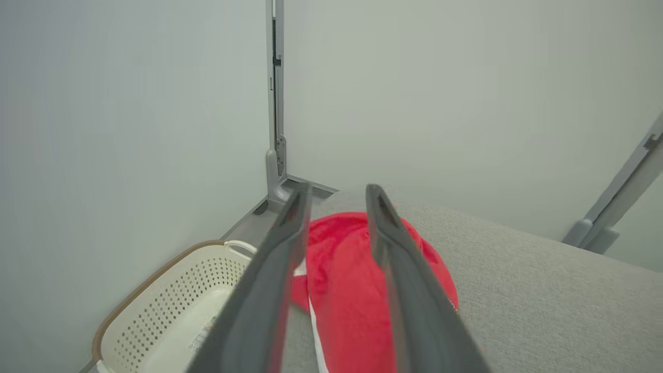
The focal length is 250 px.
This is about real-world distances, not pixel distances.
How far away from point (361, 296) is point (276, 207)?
0.673 m

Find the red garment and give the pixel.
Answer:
[352, 289]

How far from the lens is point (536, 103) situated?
23.80 inches

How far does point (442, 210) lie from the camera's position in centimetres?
45.4

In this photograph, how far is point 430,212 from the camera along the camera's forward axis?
44.0 cm

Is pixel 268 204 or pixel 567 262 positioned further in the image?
pixel 268 204

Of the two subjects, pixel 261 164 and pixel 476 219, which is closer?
pixel 476 219

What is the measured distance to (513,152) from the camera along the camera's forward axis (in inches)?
26.57

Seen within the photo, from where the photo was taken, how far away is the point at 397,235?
0.085 metres

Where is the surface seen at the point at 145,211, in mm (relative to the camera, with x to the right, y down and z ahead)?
(-338, 59, 450)

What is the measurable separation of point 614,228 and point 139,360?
3.865 ft

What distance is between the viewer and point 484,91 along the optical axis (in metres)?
0.634

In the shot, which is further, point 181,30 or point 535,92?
point 535,92

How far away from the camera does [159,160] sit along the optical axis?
45.2cm

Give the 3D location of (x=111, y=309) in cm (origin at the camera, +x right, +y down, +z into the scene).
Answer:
(-39.4, 23.5, 43.2)

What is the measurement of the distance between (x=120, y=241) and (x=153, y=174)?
0.125 meters

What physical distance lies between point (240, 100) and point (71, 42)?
33.2 cm

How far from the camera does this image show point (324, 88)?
0.780 m
